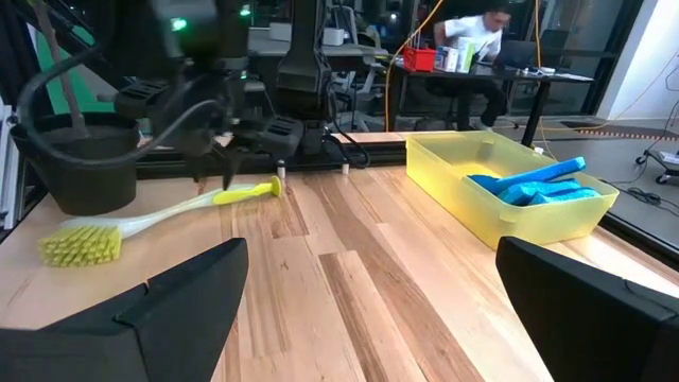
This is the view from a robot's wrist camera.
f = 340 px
**Which of these is closer to the viewer: the spot at (575, 37) or the spot at (578, 233)? Answer in a sentence.**
The spot at (578, 233) is nearer the lens.

**camera to the spot at (466, 260) distance pls
Tell me briefly.**
393 millimeters or so.

**Is the spot at (115, 45) further away from the camera than the spot at (241, 174)? Return a boolean.**
false

**Can you tell how far the spot at (552, 345) is from the camera? Answer in a sentence.**
That's 83 millimeters.

